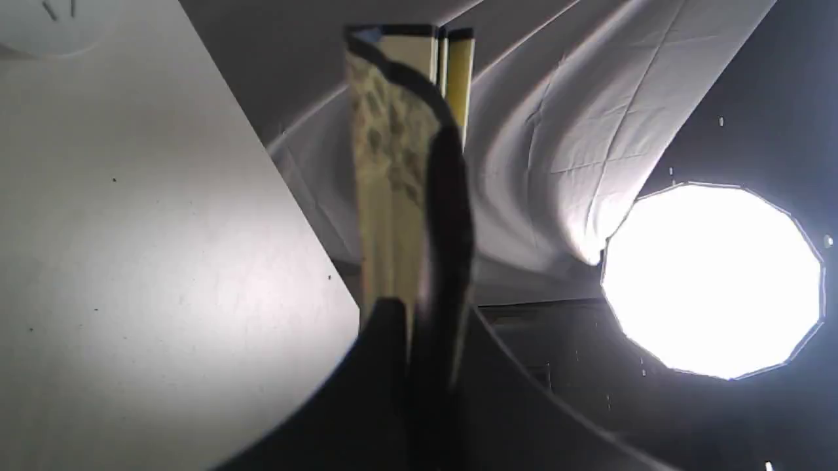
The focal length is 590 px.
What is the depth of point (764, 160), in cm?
354.3
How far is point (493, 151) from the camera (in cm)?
194.9
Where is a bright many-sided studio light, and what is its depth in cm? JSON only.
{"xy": [714, 272], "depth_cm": 281.7}
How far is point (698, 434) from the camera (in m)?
4.646
